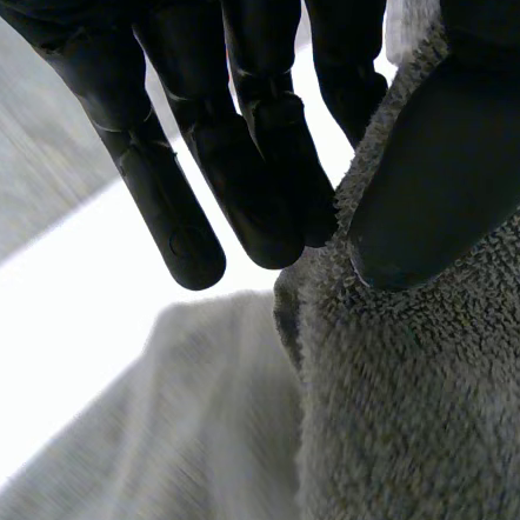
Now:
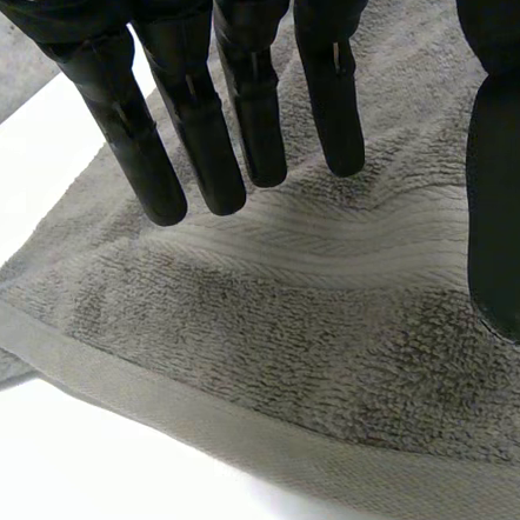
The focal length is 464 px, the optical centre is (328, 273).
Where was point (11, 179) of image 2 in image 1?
[126, 238]
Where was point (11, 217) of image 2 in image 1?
[116, 284]
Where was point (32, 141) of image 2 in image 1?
hidden
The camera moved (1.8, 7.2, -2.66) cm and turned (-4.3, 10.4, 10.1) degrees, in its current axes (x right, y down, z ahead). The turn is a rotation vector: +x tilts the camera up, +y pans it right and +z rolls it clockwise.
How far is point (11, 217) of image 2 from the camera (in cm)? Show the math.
In image 1: (116, 284)
Lens distortion: small
Corrected for the turn = (116, 284) rotated by (4.3, -10.4, -10.1) degrees = (8, 297)
Parallax in y = 297 − 217 = 80 px
Pixels from centre = 297 − 273 = 24 px
Depth = (focal length × move down − pixels from centre × move ahead) / parallax = (464 × 7.2 − 24 × (-2.66)) / 80 = (3340.8 − (-63.84)) / 80 = 3404.64 / 80 = 42.6 cm
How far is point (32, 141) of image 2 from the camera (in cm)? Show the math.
In image 1: hidden, so can't triangulate
Depth by eye ≈ 54.0 cm
